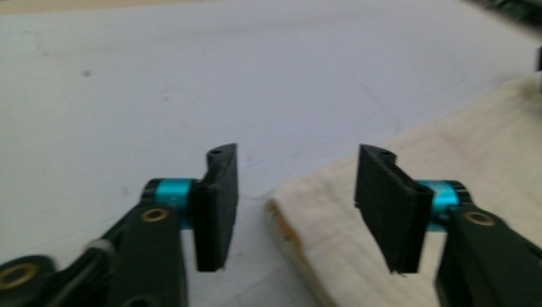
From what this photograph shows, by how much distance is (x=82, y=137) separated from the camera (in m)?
0.153

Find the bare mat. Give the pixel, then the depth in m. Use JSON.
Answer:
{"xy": [192, 82], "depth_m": 0.198}

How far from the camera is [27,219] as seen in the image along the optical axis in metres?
0.121

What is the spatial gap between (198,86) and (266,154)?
0.244 ft

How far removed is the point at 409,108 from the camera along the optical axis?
0.223 meters

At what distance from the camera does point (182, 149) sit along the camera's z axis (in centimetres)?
15.9

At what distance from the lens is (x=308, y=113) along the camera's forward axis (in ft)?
0.649

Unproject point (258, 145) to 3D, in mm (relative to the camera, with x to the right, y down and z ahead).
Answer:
(-8, -5, 170)

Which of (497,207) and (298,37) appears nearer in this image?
(497,207)

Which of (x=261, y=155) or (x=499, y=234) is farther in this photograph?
(x=261, y=155)

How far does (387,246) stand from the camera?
8.1 centimetres

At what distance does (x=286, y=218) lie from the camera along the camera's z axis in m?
0.140

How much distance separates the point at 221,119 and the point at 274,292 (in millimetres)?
107

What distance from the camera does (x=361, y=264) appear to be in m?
0.133

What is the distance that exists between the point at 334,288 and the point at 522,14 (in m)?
3.678

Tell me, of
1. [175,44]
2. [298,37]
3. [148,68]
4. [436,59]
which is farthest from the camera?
[436,59]

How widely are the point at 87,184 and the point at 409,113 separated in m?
0.221

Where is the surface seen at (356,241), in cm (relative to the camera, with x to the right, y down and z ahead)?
(4.3, 4.4, 14.0)
